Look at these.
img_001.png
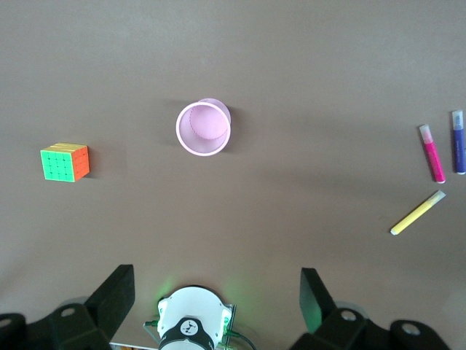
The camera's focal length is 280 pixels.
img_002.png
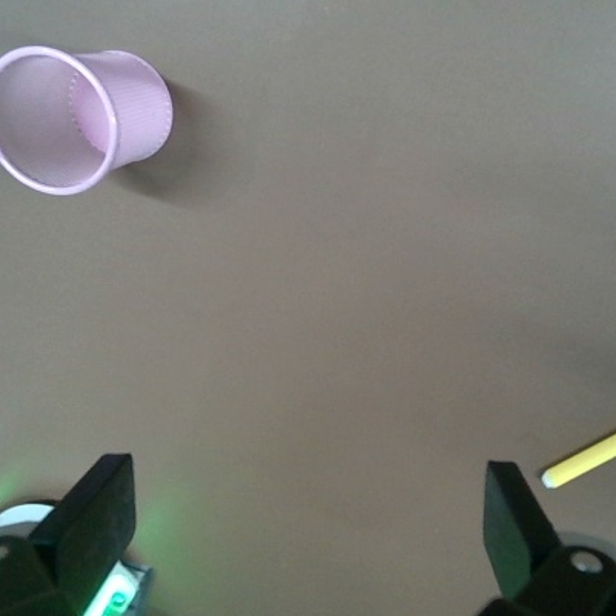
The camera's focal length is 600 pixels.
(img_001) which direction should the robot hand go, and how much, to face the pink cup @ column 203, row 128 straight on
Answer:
left 0.052 meters, up 0.124 meters
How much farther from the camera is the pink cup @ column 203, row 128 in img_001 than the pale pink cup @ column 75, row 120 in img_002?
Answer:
0.097 meters
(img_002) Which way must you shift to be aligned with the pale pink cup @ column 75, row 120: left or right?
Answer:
left
